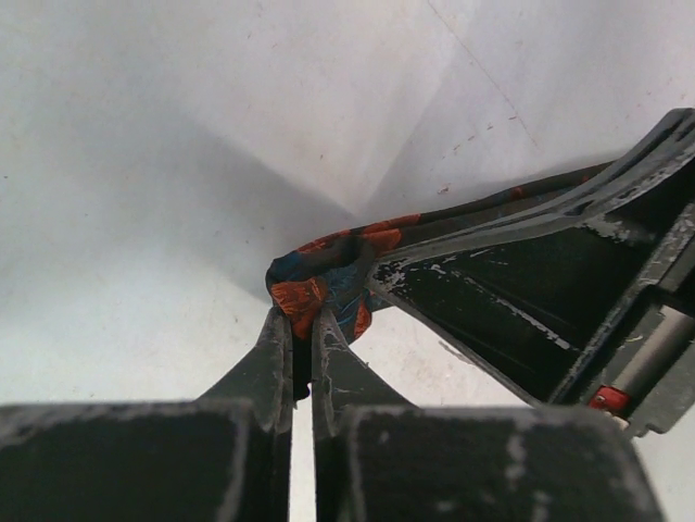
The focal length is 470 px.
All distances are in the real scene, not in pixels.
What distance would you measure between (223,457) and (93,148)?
0.437 ft

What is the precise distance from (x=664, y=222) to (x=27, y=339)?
0.622 feet

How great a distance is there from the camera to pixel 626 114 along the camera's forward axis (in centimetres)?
33.3

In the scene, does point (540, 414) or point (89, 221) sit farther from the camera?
point (89, 221)

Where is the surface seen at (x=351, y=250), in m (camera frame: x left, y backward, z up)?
(-0.001, -0.163, 0.004)

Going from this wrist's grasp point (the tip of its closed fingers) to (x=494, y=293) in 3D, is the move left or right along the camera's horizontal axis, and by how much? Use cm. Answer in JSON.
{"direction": "right", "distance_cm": 6.4}

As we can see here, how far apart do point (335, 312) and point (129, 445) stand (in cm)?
11.3

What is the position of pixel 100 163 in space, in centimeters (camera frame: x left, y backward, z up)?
(7.6, -13.8, 3.0)

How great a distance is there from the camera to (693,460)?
60.1cm

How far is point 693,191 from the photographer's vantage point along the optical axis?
5.13 inches

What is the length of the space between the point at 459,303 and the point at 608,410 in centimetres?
5.5

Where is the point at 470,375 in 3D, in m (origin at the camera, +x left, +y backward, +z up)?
(-0.072, -0.279, -0.067)

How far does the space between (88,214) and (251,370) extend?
86 millimetres

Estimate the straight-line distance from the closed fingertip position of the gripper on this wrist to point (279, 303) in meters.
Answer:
0.021

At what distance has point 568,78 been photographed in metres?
0.282

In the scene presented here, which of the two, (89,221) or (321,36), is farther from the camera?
(321,36)

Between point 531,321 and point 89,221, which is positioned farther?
point 531,321

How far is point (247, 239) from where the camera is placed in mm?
174

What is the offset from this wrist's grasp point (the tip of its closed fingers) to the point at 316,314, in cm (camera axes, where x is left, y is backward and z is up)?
(-0.5, 1.8, 0.3)

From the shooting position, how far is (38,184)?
0.424ft

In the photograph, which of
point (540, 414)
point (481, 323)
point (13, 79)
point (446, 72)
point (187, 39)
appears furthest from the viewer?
point (446, 72)

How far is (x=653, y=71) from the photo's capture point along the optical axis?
344mm

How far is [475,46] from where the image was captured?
0.229 m

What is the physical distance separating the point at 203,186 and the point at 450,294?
9.6 cm

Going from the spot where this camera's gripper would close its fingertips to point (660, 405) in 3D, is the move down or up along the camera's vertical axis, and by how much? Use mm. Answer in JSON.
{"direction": "down", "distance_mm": 22}

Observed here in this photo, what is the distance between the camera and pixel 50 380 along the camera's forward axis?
141 millimetres

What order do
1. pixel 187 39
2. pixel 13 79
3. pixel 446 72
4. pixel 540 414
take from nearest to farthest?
1. pixel 540 414
2. pixel 13 79
3. pixel 187 39
4. pixel 446 72
